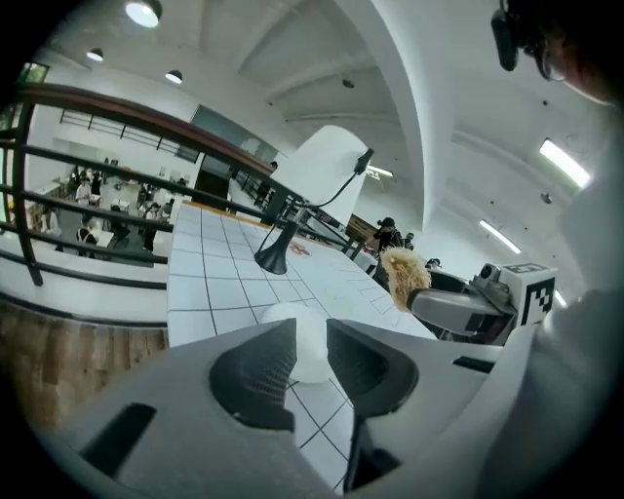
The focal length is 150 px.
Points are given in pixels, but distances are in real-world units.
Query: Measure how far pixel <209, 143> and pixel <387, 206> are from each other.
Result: about 212.3 in
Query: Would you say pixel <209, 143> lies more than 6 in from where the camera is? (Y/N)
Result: Y
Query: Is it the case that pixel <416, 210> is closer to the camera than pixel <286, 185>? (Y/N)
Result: N
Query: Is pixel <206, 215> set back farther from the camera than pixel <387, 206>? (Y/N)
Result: N
